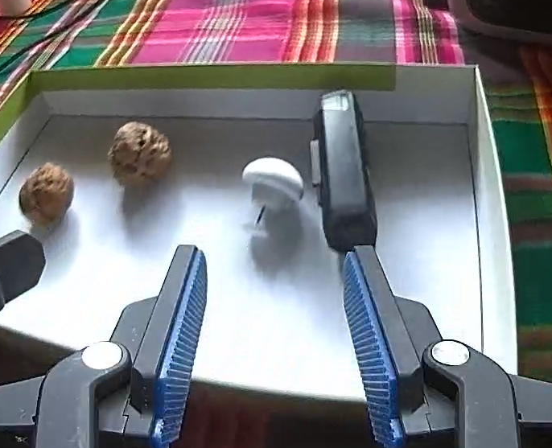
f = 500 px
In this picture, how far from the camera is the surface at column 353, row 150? 7.4 in
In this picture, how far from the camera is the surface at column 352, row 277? 4.5 in
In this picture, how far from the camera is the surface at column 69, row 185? 8.4 in
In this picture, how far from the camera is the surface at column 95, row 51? 12.2 in
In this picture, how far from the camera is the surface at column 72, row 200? 8.9 in
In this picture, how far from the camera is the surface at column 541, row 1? 8.7 in
